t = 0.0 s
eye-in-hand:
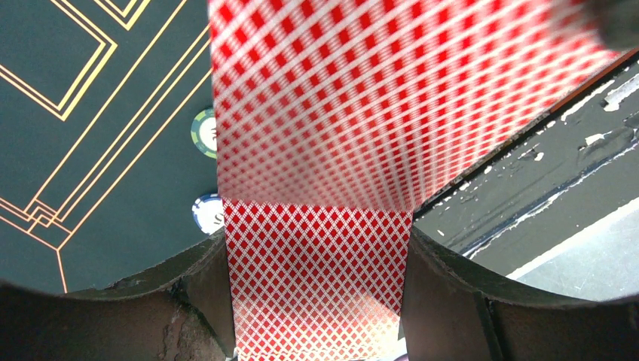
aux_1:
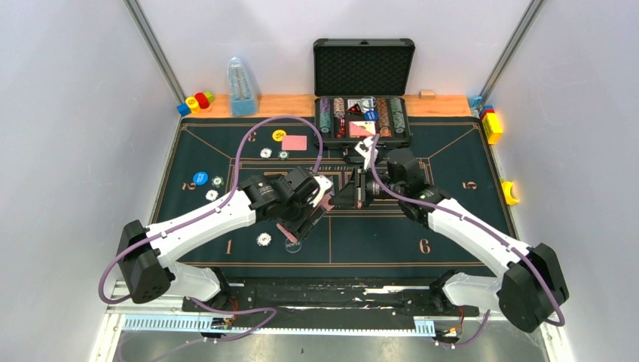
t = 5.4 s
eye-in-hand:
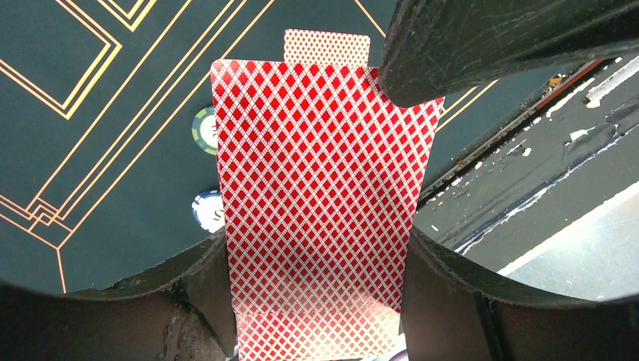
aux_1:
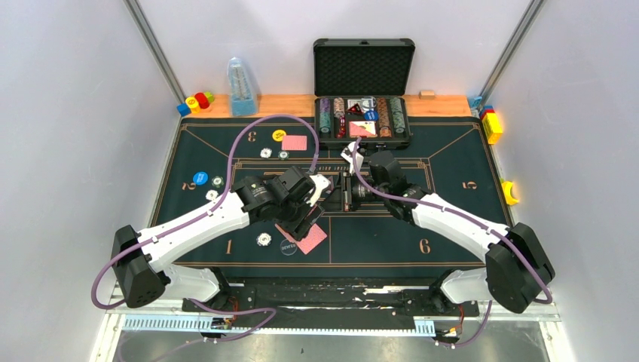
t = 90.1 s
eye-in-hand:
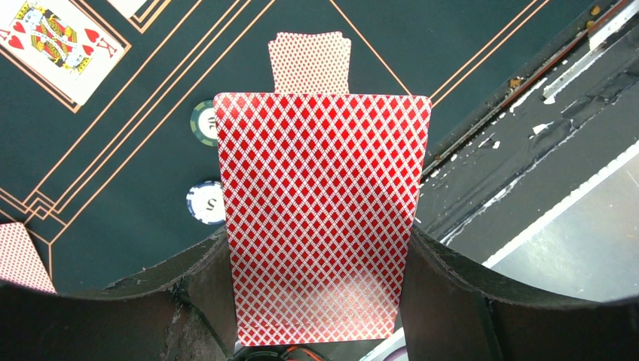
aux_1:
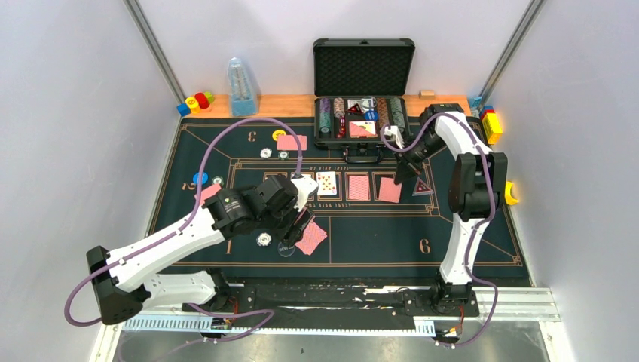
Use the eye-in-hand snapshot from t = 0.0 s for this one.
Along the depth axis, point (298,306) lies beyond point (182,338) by 4.6 centimetres.
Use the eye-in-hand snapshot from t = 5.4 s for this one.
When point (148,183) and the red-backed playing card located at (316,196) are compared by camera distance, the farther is point (148,183).
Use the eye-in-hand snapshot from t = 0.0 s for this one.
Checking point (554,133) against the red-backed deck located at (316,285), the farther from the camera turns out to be point (554,133).
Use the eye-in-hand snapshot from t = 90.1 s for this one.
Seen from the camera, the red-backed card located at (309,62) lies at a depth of 27.8 centimetres.
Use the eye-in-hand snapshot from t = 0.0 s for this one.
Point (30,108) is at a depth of 24.3 centimetres.
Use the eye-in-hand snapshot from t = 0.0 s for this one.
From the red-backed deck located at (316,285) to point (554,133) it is 25.6 centimetres.
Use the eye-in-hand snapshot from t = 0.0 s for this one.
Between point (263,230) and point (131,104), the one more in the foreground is point (263,230).
